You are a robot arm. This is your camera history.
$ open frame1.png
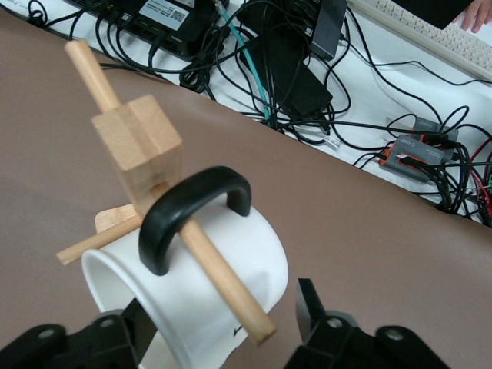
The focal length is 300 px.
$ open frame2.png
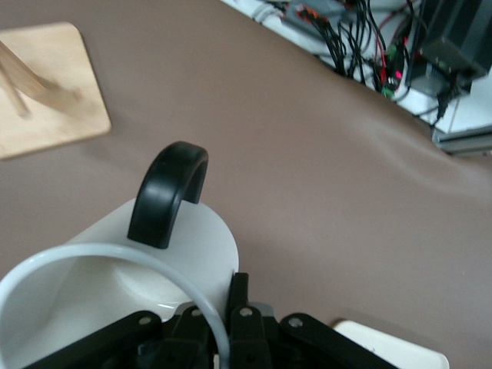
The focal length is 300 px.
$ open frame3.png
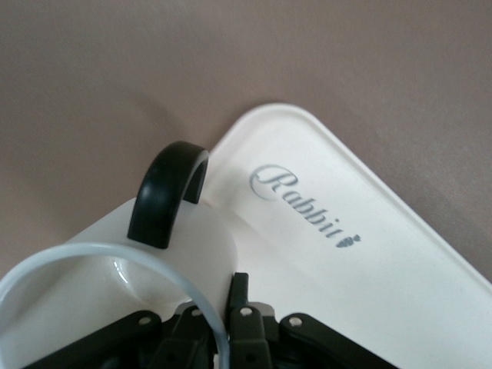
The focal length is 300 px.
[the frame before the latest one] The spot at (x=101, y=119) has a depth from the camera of 437 millimetres.
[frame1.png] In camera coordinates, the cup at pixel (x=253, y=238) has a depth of 162 millimetres.
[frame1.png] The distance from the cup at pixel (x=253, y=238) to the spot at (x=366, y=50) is 651 millimetres.
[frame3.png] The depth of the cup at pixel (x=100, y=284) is 175 millimetres.
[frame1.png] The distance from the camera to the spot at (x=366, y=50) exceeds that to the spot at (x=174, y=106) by 156 millimetres.
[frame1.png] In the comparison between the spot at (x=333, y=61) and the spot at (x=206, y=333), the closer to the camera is the spot at (x=206, y=333).
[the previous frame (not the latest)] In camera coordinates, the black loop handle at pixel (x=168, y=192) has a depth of 113 millimetres.
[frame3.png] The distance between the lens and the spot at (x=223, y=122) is 196 millimetres.
